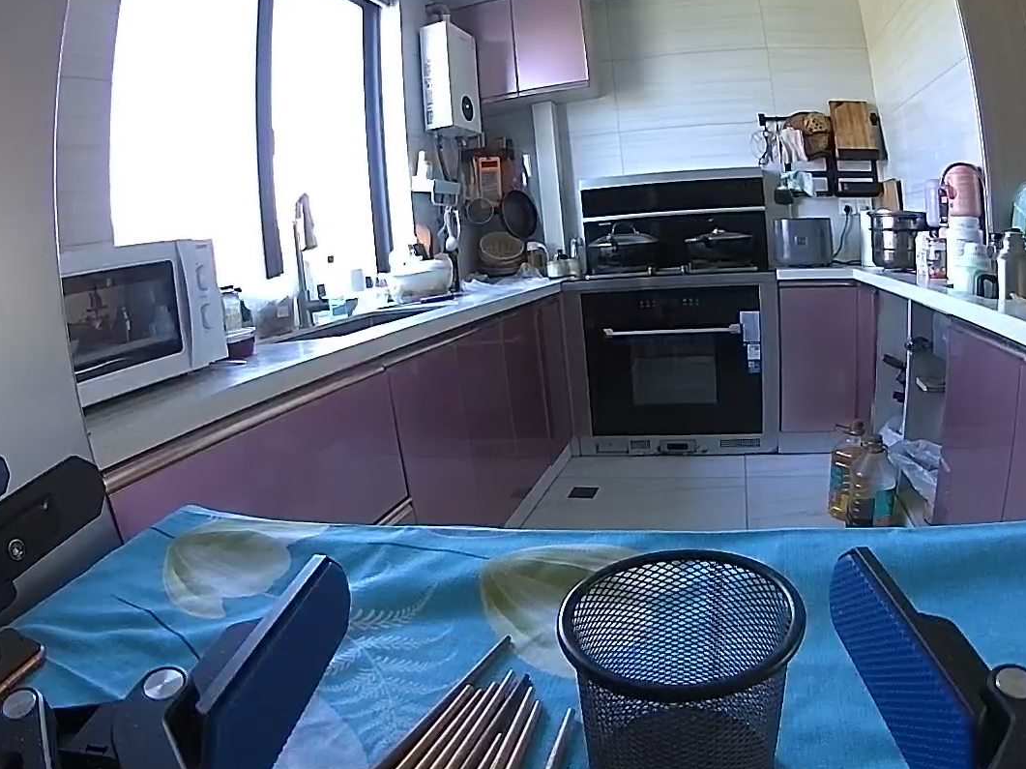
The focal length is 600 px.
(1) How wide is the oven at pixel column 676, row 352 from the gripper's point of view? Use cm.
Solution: It's about 80.5 cm across.
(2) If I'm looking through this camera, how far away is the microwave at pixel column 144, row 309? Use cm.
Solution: That's 78.0 cm.
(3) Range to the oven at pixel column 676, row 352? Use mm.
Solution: Looks like 2430 mm.
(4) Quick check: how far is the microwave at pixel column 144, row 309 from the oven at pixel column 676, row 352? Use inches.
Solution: Best guess: 78.2 in.
